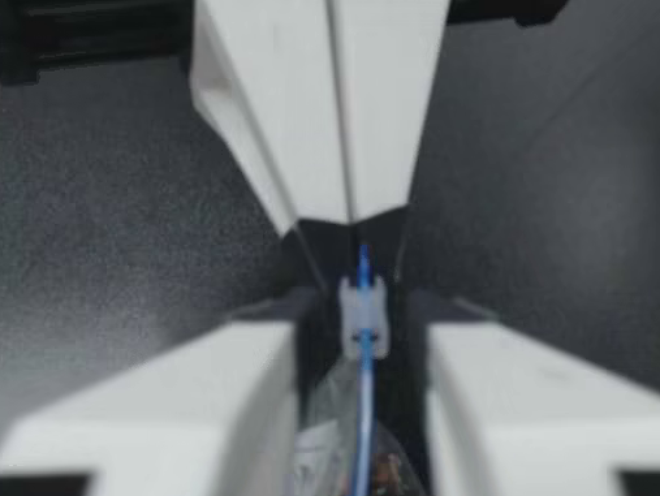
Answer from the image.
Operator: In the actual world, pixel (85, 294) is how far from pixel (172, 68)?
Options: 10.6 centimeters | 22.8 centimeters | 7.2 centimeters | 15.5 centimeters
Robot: 10.6 centimeters
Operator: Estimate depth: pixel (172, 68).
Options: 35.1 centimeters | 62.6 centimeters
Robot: 35.1 centimeters
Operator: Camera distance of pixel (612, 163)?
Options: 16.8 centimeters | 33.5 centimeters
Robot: 33.5 centimeters
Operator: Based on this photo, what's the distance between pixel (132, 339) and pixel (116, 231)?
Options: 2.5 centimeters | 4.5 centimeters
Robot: 4.5 centimeters
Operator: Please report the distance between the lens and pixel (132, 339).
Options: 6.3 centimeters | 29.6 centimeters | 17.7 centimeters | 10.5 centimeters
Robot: 29.6 centimeters
